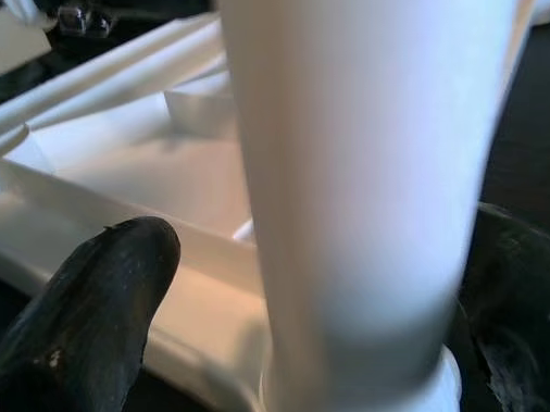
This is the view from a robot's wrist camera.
The z-distance from the camera to the surface at column 363, row 301 is 6.7 cm.
The z-distance from the camera to the surface at column 162, row 262 is 9.0 cm.
The z-distance from the camera to the surface at column 55, row 219 is 25.9 cm.
The z-distance from the camera to the surface at column 464, row 207 is 6.8 cm.
